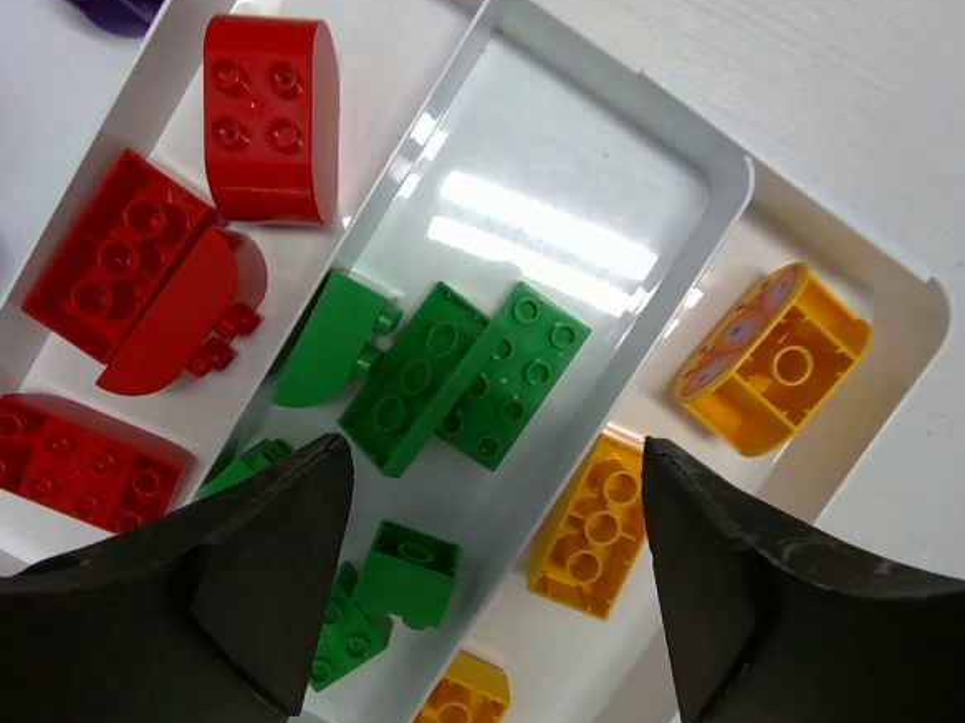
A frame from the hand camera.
> Which direction, left or right, in the image should the square green brick at (355, 637) be carried to place it onto the long green brick at (535, 338)?
Right.
> If the wrist camera were rolled a half turn about its viewing axis before the shot, which side of the long green brick at (535, 338) would the square green brick at (355, 637) appear on, left or right?
Right.
